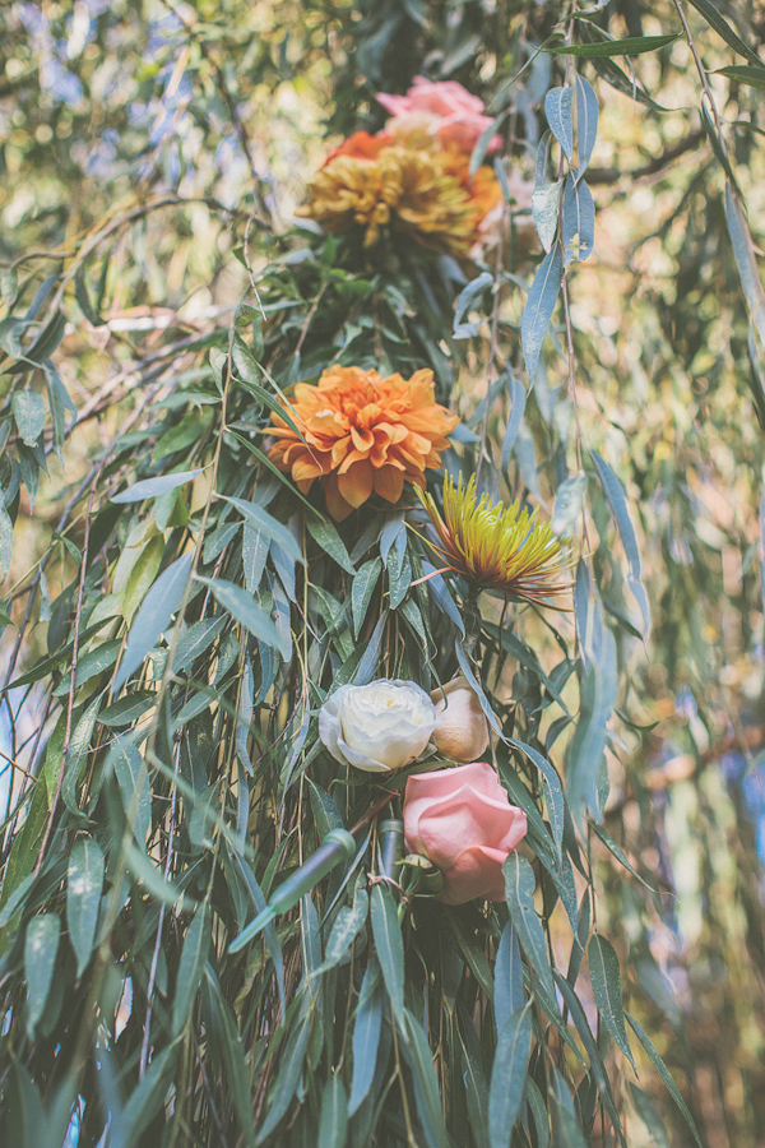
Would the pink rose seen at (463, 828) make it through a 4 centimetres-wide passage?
No
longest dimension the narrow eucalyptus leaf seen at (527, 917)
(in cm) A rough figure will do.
8 centimetres
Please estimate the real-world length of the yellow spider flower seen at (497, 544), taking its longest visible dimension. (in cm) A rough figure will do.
11 centimetres
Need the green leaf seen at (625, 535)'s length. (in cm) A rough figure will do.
12 centimetres
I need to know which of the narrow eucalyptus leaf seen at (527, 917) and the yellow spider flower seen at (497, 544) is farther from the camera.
The yellow spider flower
